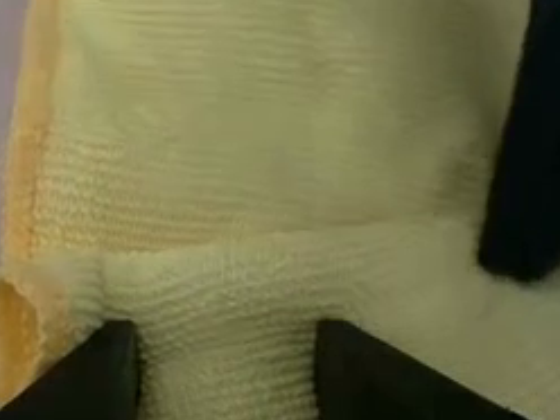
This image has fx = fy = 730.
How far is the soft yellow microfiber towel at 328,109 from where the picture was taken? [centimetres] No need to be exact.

13 cm, roughly.

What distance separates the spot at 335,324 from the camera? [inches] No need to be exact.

Around 4 in.

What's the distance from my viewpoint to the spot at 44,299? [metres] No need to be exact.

0.10 m.

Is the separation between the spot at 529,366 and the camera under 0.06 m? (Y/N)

N

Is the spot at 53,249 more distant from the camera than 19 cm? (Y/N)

N

